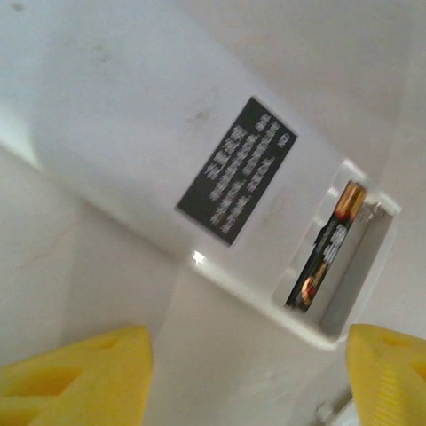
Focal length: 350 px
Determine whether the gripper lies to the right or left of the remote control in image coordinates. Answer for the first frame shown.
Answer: Right.
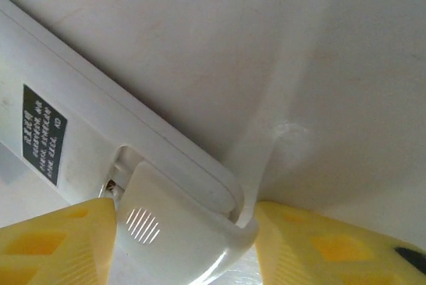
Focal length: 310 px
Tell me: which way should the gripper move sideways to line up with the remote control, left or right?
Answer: Left.
